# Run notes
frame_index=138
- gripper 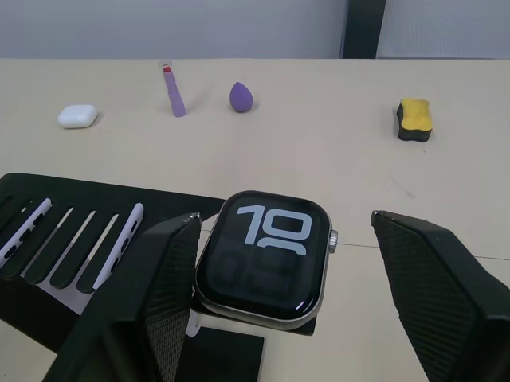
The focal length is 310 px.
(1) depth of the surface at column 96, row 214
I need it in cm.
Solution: 13.8
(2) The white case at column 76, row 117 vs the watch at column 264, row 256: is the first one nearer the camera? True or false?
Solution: false
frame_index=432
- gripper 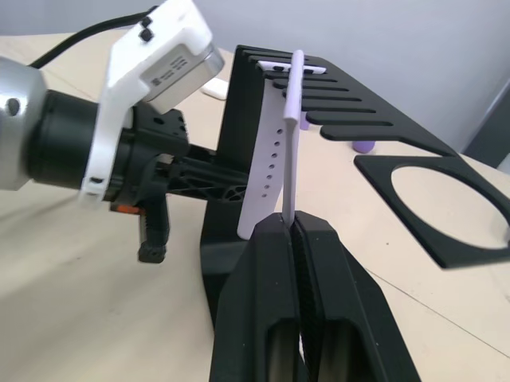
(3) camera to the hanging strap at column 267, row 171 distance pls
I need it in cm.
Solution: 19.2
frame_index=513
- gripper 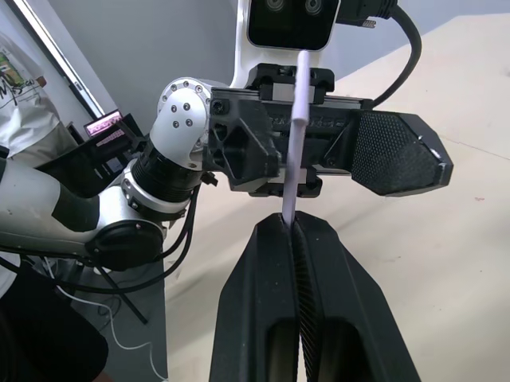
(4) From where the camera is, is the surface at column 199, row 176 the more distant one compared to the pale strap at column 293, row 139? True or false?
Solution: true
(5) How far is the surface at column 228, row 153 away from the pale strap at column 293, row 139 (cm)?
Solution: 4.6
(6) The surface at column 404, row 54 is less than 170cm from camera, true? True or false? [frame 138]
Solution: true
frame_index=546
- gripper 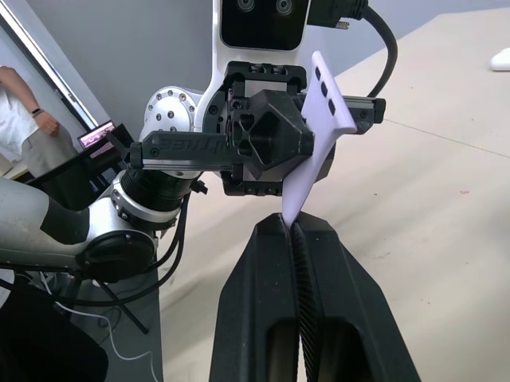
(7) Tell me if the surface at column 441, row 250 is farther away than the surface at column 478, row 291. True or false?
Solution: true
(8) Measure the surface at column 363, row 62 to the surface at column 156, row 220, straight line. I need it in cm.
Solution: 64.7
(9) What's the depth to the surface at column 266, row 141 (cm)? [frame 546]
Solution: 10.5
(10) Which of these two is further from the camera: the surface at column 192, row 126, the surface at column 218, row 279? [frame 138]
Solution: surface at column 192, row 126
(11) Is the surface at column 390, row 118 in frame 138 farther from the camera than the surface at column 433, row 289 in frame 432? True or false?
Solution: true
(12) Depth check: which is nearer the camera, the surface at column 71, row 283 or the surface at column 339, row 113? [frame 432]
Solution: surface at column 339, row 113
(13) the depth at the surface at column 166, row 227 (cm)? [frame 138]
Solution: 8.2
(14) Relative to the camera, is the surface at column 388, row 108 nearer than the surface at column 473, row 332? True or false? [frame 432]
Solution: true
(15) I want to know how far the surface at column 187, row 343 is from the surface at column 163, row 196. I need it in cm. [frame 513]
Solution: 14.0
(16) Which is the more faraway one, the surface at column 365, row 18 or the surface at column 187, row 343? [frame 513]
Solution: surface at column 187, row 343
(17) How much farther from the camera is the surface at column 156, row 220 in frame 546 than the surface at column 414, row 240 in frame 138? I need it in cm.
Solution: 21.1
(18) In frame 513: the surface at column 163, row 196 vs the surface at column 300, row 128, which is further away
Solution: surface at column 163, row 196
